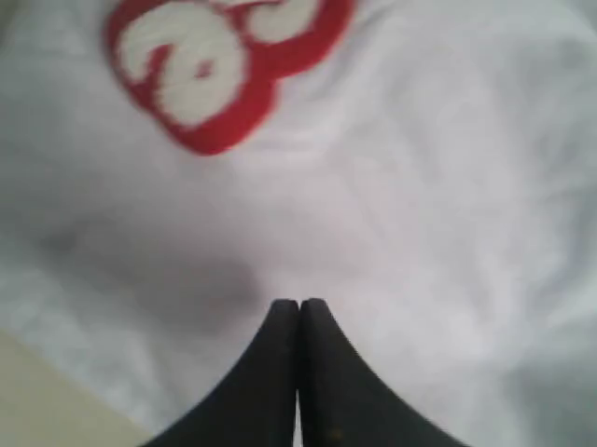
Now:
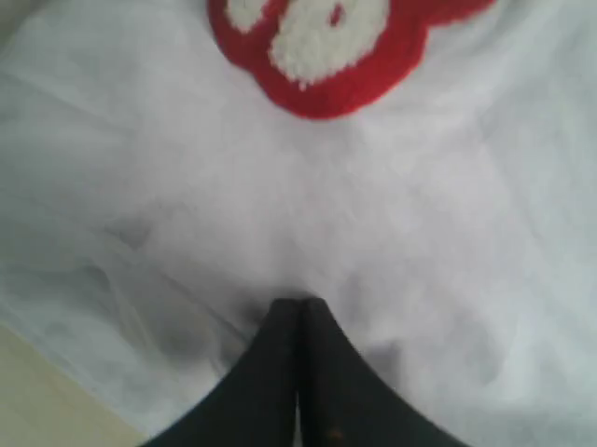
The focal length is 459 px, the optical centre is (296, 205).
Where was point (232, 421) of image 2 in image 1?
on the gripper
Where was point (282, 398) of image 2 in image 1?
on the gripper
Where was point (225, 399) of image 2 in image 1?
on the gripper
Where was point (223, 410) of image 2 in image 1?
on the gripper
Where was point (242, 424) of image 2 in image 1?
on the gripper
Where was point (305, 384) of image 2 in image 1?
on the gripper
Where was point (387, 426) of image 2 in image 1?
on the gripper
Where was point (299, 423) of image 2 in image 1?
on the gripper
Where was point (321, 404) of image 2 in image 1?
on the gripper
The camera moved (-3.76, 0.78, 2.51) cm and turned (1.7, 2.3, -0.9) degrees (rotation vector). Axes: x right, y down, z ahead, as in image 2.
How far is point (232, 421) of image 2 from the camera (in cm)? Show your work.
Match in image 1: it moves with the camera, so can't triangulate
Depth ≈ 6.6 cm
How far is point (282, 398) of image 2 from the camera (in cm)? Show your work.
Match in image 1: it moves with the camera, so can't triangulate
Depth ≈ 7.6 cm
